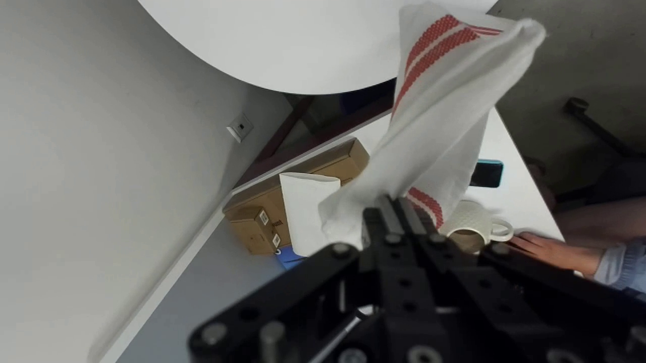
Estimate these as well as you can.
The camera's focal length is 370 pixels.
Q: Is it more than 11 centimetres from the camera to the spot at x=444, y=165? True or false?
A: True.
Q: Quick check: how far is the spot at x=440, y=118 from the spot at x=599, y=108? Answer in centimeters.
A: About 161.8 centimetres.
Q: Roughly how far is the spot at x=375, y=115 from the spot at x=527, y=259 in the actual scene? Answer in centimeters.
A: About 76.9 centimetres.
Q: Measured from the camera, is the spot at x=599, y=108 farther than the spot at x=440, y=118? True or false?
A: True.
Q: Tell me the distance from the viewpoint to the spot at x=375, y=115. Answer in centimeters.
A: About 86.3 centimetres.
